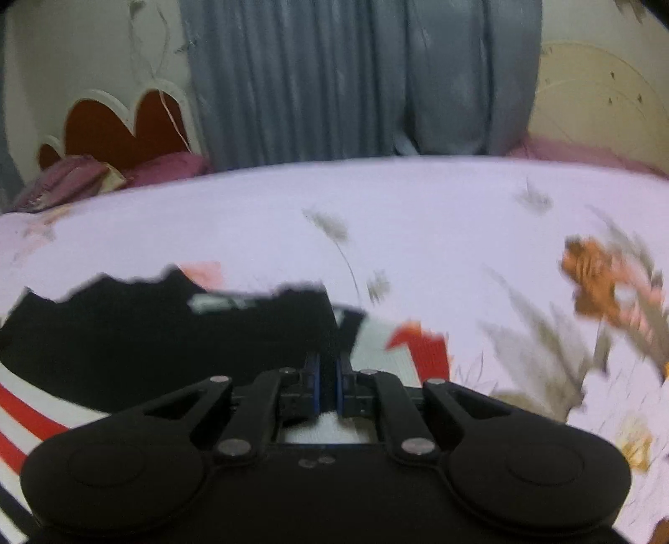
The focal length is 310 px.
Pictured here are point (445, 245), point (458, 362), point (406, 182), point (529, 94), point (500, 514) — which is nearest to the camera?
point (500, 514)

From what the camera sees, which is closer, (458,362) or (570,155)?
(458,362)

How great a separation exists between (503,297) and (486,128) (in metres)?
1.221

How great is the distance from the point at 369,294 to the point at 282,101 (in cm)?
128.0

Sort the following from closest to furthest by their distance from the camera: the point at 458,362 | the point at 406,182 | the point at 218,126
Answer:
1. the point at 458,362
2. the point at 406,182
3. the point at 218,126

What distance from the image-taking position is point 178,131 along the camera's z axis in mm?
1308

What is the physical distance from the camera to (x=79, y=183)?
102.5 centimetres

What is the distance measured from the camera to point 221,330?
0.189 meters

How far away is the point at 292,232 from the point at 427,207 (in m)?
0.127

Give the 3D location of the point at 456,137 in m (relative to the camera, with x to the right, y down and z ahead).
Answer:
(0.526, -0.610, 1.103)

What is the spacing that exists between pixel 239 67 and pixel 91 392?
4.580 feet

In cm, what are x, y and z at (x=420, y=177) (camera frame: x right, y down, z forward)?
(10.2, -12.0, 32.2)

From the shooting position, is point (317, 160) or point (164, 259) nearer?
point (164, 259)

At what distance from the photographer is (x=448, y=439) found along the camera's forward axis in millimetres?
68

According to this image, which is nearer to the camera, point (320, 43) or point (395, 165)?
point (395, 165)

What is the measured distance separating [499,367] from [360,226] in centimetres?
16.1

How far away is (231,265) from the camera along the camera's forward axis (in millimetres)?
241

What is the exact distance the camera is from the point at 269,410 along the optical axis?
7.4 cm

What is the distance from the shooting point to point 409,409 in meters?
0.075

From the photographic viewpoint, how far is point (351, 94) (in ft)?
3.740

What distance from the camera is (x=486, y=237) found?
237 millimetres

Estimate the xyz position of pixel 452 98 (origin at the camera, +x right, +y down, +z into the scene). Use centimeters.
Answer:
(48.4, -73.3, 98.9)

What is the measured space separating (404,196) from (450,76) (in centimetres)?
102.8
